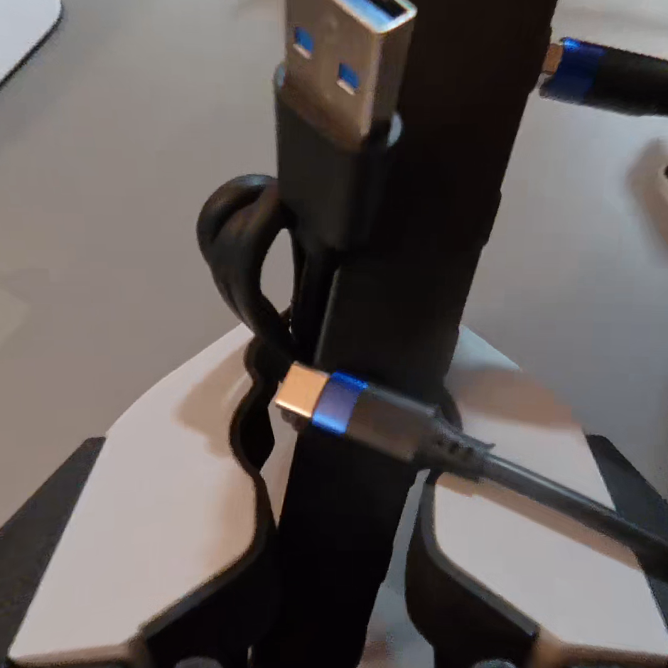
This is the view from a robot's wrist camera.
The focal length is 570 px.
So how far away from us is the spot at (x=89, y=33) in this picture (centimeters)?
37cm
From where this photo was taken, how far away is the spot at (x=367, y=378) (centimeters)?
9cm
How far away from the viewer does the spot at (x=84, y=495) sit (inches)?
3in
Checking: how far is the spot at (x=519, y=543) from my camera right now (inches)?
3in
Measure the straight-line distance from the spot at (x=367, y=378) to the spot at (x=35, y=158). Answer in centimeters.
31cm
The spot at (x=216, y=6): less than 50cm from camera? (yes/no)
yes
